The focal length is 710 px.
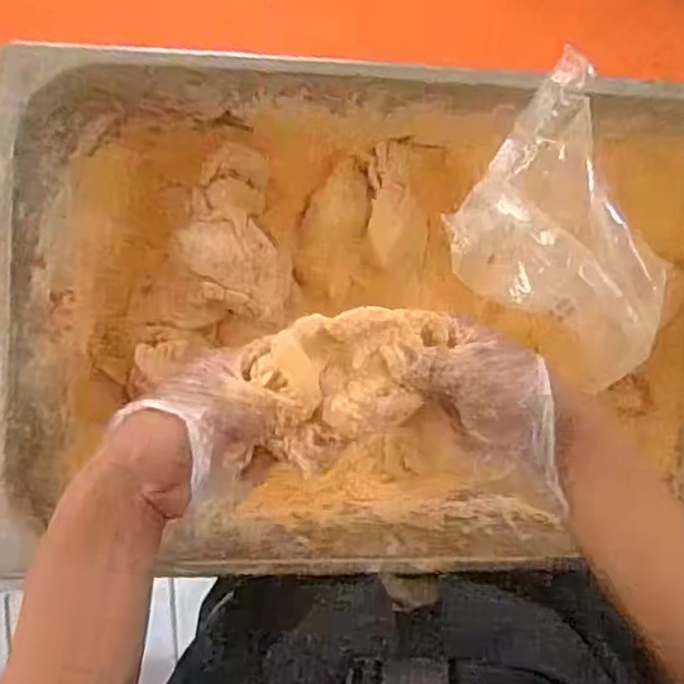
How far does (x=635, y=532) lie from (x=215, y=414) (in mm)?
260

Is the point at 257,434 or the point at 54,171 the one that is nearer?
the point at 257,434

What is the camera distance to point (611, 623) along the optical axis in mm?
393

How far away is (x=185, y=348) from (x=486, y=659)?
0.29m

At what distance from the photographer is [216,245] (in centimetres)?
48.8

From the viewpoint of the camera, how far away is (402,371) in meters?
0.40

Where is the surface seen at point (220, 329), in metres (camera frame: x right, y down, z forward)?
(-0.091, -0.010, 0.544)

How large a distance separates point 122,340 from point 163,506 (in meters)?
0.19

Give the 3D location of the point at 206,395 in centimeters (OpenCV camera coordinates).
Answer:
(-7.6, 3.0, 40.9)

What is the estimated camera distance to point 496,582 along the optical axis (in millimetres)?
427

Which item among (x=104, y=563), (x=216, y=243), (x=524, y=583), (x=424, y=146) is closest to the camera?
(x=104, y=563)

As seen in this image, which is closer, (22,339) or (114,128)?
(22,339)

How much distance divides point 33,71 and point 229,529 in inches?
12.42

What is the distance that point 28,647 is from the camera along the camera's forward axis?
37.2 cm

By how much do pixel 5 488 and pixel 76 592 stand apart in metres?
0.10

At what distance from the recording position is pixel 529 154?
1.419 ft

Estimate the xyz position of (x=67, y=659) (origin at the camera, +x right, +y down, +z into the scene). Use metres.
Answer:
(-0.137, 0.159, 0.375)

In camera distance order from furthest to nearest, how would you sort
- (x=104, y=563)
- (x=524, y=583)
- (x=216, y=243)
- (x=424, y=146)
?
(x=424, y=146) → (x=216, y=243) → (x=524, y=583) → (x=104, y=563)

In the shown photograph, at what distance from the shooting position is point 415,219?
0.55 meters

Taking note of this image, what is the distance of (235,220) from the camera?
1.638 feet

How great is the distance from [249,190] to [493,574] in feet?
1.08

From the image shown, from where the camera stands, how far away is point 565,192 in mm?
429
